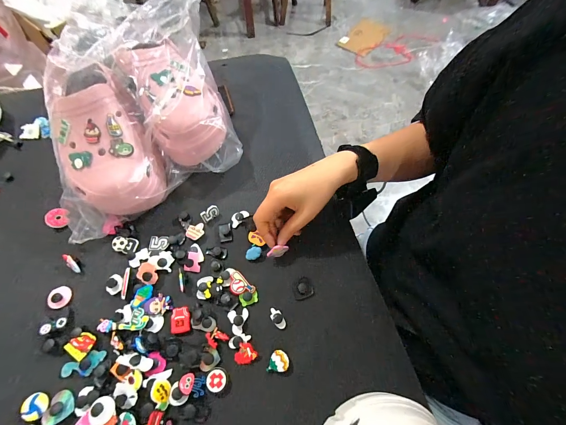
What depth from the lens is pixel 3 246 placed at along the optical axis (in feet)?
1.17

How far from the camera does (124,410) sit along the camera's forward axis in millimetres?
271

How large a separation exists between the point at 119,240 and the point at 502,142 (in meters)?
0.53

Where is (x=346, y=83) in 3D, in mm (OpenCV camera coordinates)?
(420, -848, 1695)

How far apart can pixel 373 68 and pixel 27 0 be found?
6.387ft

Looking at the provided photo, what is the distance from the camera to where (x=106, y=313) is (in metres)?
0.31

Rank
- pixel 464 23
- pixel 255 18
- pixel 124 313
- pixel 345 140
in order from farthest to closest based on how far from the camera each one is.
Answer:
pixel 255 18
pixel 464 23
pixel 345 140
pixel 124 313

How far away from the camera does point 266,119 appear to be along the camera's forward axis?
0.46 meters

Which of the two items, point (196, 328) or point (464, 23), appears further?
point (464, 23)

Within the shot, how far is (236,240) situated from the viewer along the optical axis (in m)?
0.36

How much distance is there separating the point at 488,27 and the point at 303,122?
2542 millimetres

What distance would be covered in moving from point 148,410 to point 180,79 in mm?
406

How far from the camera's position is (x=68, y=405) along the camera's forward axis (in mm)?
273

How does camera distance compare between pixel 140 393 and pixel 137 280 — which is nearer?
pixel 140 393

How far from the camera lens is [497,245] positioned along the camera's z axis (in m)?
0.35

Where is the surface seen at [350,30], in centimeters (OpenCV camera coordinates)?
(51.7, -138.6, 195.9)

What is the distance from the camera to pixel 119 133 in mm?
323

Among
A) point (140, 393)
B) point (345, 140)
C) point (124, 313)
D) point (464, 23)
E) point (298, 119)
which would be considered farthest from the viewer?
point (464, 23)

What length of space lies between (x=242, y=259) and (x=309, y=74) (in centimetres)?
165.5

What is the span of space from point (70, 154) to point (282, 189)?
268 mm

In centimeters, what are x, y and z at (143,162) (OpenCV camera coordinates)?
(-18.1, -6.5, 33.4)

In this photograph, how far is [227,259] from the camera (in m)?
0.35

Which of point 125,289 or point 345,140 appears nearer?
point 125,289
